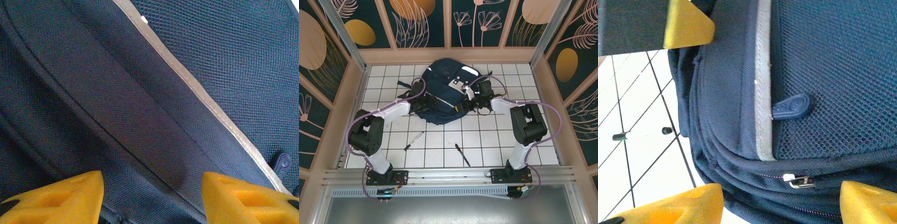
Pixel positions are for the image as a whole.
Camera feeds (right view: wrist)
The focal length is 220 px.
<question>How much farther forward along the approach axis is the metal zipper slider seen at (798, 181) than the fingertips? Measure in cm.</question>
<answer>2.1 cm</answer>
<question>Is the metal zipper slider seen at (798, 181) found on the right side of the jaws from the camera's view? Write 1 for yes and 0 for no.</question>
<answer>1</answer>
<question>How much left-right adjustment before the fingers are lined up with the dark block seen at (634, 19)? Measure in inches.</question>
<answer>3.2 in left</answer>
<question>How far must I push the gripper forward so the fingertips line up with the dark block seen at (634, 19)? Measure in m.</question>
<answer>0.062 m</answer>
